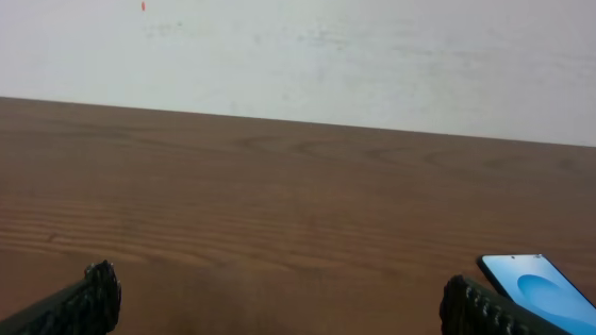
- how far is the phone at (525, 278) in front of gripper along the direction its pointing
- About 17.9cm.
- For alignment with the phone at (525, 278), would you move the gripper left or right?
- Confirmed: right.
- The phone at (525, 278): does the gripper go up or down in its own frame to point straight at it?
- It's down.
